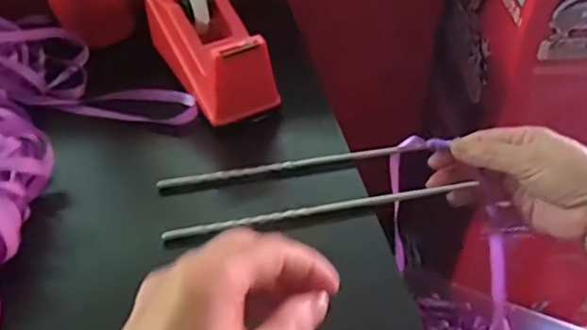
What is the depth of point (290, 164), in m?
0.445
